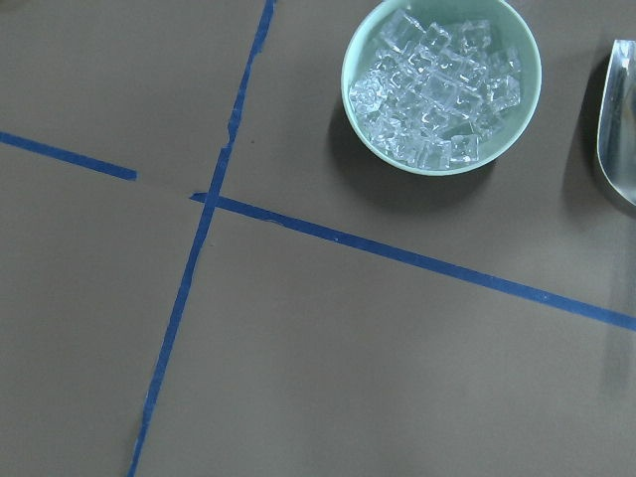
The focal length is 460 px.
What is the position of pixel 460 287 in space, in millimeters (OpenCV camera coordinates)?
(113, 41, 369)

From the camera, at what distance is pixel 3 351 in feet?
1.37

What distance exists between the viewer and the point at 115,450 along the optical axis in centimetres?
40.1

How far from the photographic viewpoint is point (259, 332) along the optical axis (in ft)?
1.27

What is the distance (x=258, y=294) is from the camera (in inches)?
15.30

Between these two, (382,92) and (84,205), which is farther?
(84,205)

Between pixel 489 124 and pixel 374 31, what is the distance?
10.8 cm

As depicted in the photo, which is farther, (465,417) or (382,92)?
(465,417)

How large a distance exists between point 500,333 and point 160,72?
36.2cm

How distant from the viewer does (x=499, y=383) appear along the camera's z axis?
1.191 feet

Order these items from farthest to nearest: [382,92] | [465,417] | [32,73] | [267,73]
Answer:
1. [32,73]
2. [267,73]
3. [465,417]
4. [382,92]

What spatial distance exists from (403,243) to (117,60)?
0.30 metres

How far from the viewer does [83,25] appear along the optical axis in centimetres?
41.4

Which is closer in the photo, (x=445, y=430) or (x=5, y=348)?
(x=445, y=430)

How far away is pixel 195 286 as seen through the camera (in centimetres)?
39.6

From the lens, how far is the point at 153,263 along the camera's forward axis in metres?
0.40

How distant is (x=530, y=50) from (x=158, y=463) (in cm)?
43.9

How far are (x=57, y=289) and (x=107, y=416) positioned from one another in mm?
122

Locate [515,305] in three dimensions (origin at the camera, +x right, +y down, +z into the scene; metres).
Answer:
(0.155, 0.054, 0.363)

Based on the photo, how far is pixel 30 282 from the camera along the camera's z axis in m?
0.41

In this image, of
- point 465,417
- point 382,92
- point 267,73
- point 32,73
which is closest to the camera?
point 382,92

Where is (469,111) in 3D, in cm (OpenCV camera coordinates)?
(11.0, -9.2, 33.8)

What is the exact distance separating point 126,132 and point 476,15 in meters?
0.30
